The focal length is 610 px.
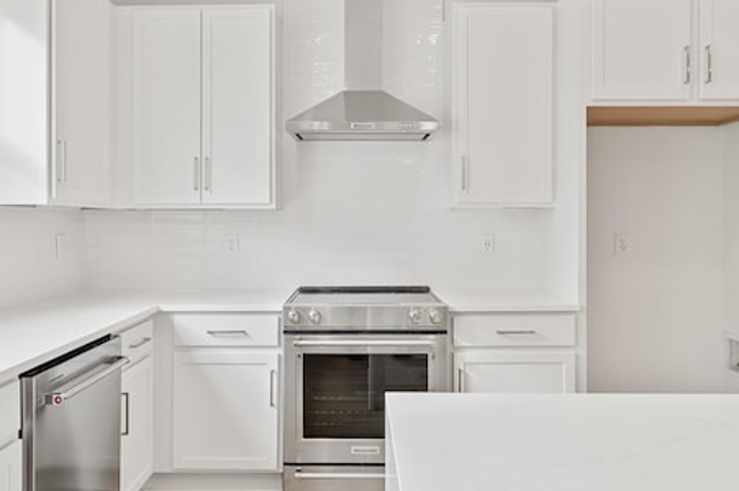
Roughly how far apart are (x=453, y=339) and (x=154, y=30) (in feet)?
7.10

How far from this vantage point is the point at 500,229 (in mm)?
3476

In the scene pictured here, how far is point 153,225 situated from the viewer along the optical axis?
11.3 ft

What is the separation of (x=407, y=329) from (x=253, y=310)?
0.72m

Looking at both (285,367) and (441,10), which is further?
(441,10)

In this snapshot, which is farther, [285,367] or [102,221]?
[102,221]

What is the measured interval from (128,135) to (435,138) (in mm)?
1646

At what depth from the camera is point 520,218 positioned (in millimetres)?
3473

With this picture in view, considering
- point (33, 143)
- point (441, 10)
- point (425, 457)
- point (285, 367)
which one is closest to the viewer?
point (425, 457)

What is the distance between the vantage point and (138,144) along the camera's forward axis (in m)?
3.13

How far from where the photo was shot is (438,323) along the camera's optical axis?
283cm

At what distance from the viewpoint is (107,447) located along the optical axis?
227 cm

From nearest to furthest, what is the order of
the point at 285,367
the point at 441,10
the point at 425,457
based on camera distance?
the point at 425,457
the point at 285,367
the point at 441,10

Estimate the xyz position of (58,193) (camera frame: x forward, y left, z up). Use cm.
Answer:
(248, 128, 21)

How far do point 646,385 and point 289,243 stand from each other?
2162 millimetres

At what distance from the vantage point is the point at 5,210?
2.59 metres

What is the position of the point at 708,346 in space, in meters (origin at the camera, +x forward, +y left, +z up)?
(3.45, -1.88, -0.56)

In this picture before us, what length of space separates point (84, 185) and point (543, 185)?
2217 millimetres

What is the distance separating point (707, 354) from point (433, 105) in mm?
2060

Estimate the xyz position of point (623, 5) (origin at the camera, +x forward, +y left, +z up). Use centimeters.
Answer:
(280, -117, 111)

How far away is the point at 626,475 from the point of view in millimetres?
829

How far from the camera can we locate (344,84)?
3.32 metres

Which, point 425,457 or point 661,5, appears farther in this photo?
point 661,5
